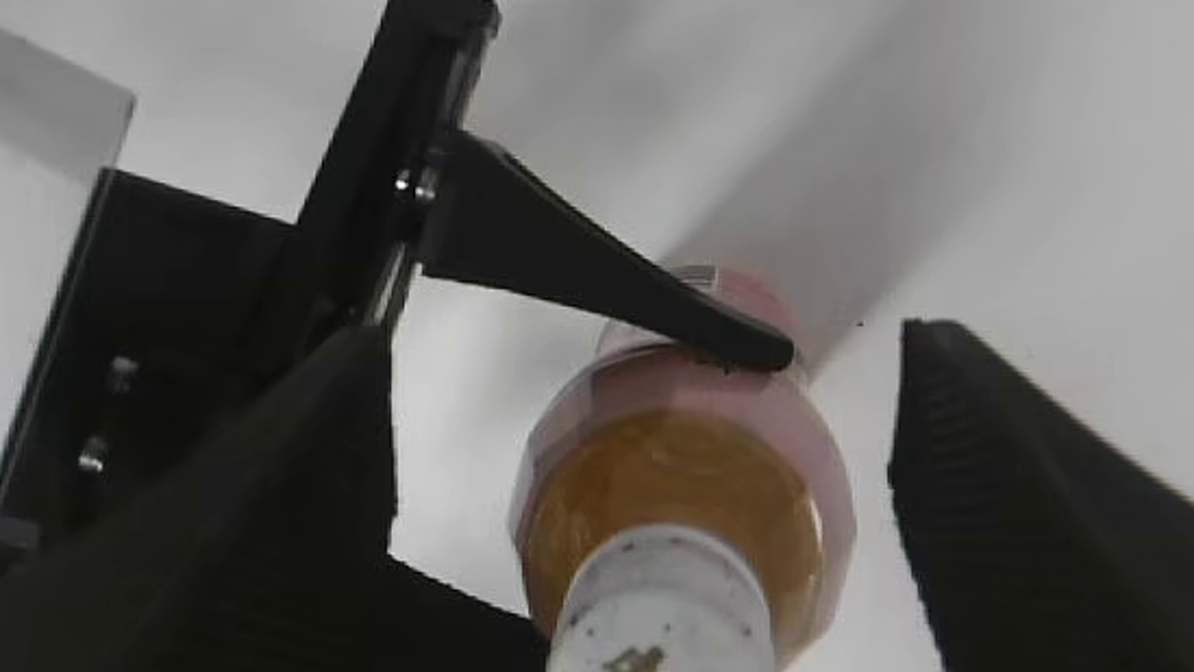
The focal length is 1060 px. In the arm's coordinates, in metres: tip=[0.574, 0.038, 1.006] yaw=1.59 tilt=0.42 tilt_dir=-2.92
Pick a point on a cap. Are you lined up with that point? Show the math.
Cap: at (664, 657)
Spot straight below the gripper: (679, 310)
Gap right in the picture ≈ -0.001 m
Gap up in the picture ≈ -0.042 m
Picture right, in the arm's axes = (cos(yaw), sin(yaw)) = (cos(1.59), sin(1.59)) = (-0.019, 1.000)
Picture up, in the arm's axes = (-sin(yaw), cos(yaw)) = (-1.000, -0.019)
Move = gap right · picture right + gap up · picture up = -0.001 · (-0.019, 1.000) + (-0.042) · (-1.000, -0.019) = (0.042, 0.000) m
New position = tip + move = (0.574, 0.038) + (0.042, 0.000) = (0.616, 0.038) m
Distance to move = √(0.042² + 0.000²) = 0.042 m
Lined up (within 0.02 m)? 0.042 ≥ 0.02, so no
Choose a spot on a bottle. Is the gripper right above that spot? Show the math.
Bottle: at (686, 486)
Spot straight below the gripper: (679, 310)
Gap right in the picture ≈ 0.001 m
Gap up in the picture ≈ -0.027 m
Picture right, in the arm's axes = (cos(yaw), sin(yaw)) = (cos(1.59), sin(1.59)) = (-0.019, 1.000)
Picture up, in the arm's axes = (-sin(yaw), cos(yaw)) = (-1.000, -0.019)
Move = gap right · picture right + gap up · picture up = 0.001 · (-0.019, 1.000) + (-0.027) · (-1.000, -0.019) = (0.027, 0.002) m
New position = tip + move = (0.574, 0.038) + (0.027, 0.002) = (0.601, 0.040) m
Distance to move = √(0.027² + 0.002²) = 0.027 m
Lined up (within 0.02 m)? 0.027 ≥ 0.02, so no
